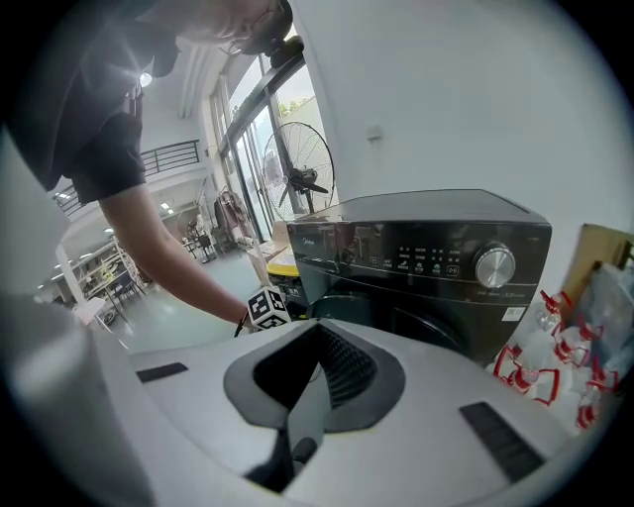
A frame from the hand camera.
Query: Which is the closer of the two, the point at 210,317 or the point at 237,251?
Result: Should be the point at 210,317.
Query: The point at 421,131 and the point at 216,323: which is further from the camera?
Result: The point at 216,323 is farther.
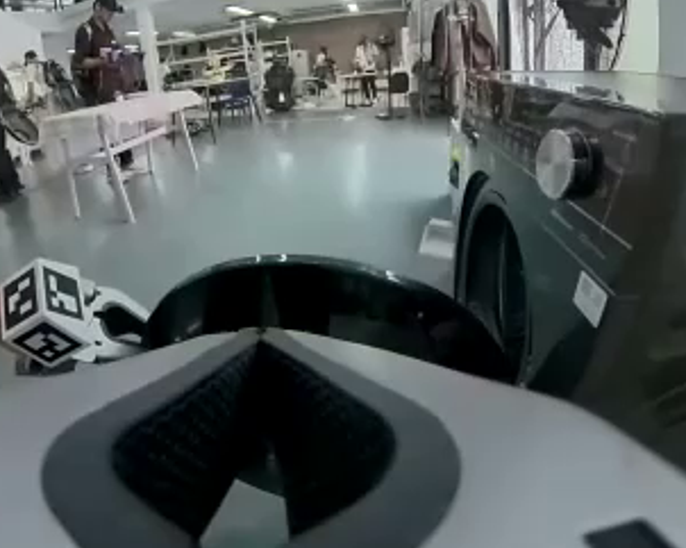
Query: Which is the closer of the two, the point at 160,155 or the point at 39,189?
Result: Should be the point at 39,189.
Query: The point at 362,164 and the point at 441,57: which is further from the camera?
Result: The point at 441,57 is farther.
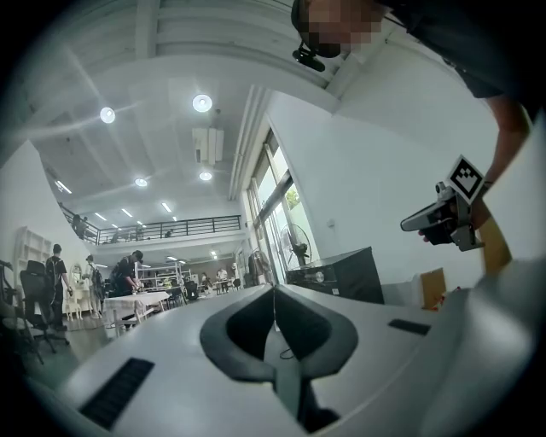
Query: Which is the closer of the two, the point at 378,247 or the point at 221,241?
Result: Should be the point at 378,247.
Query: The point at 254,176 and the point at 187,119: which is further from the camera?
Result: The point at 254,176 is farther.
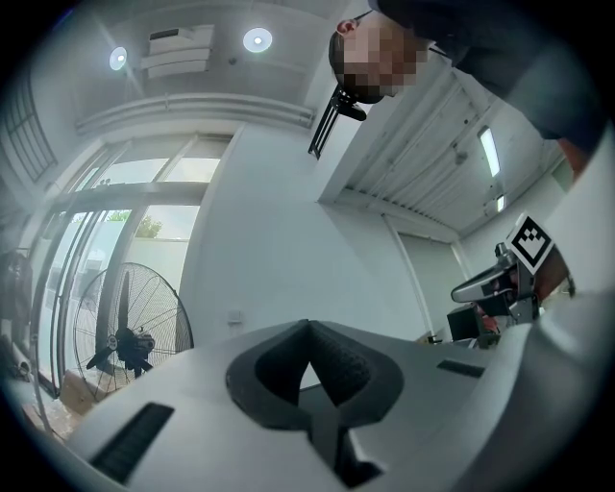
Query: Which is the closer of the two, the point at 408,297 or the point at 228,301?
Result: Should be the point at 228,301.
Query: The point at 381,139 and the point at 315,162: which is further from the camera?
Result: The point at 315,162 is farther.
